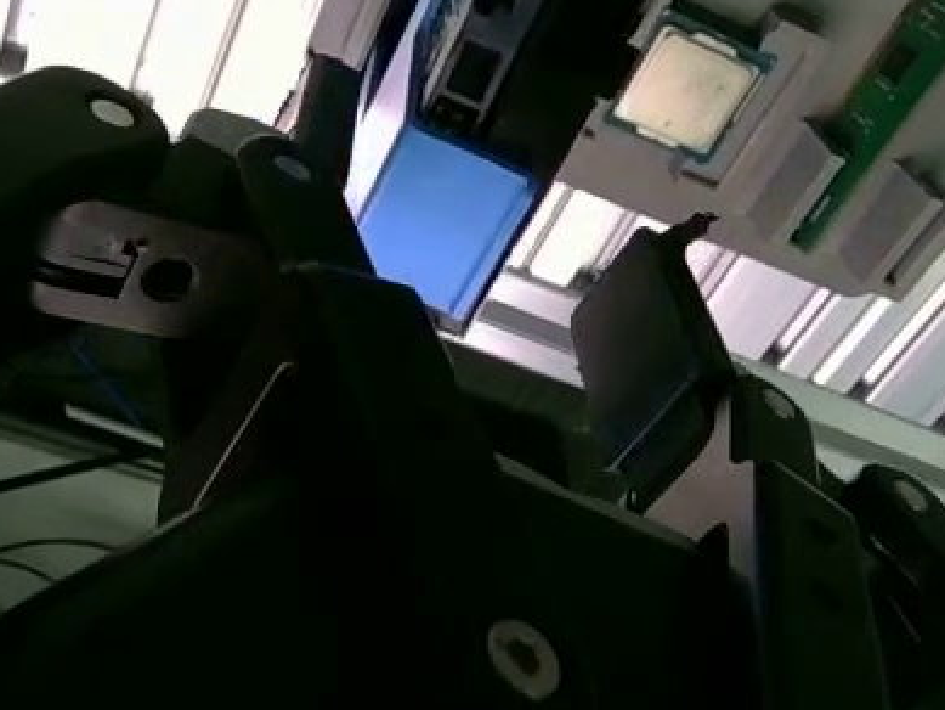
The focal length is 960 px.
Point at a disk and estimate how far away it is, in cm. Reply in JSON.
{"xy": [443, 222], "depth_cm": 14.1}
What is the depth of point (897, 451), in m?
0.373
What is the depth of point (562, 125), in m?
0.136
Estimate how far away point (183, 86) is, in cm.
29.8
